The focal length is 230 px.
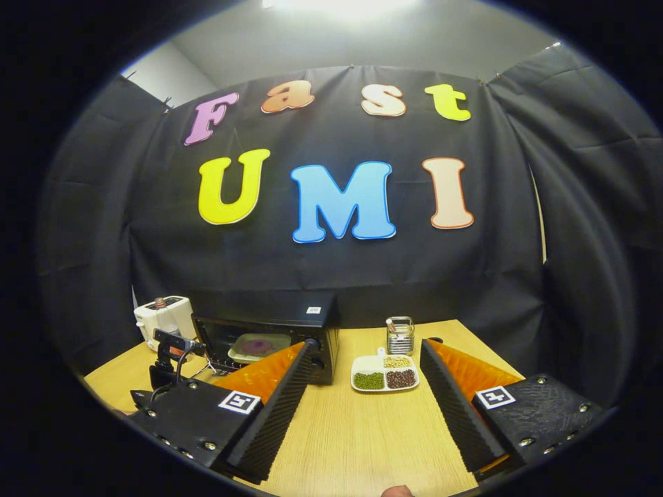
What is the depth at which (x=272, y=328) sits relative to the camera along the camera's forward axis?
403 mm

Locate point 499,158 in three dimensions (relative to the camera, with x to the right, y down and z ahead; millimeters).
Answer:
(664, -431, 635)

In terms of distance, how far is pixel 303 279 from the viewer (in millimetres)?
722

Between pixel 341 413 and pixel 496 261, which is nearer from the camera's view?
pixel 341 413

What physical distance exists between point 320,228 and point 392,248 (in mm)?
241

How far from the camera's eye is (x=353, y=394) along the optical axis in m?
0.38

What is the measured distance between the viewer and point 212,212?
2.487 feet

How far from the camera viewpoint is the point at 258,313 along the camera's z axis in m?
0.46

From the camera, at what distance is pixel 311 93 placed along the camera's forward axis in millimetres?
728

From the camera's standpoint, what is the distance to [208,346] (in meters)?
0.42

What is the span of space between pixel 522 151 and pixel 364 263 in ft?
2.97

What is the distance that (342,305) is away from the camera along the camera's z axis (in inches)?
27.93

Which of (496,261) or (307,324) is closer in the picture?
(307,324)

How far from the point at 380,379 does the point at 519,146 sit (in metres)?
1.13

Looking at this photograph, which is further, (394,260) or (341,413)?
(394,260)

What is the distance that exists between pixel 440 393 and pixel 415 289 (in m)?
0.64

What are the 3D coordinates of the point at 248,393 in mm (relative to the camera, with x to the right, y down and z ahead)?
(-42, 76, 77)

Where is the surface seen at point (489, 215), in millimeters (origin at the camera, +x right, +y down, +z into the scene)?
(575, -143, 654)

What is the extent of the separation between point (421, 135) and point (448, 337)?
0.80 metres

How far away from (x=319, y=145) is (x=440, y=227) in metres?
0.54

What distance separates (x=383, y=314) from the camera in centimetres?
69.6
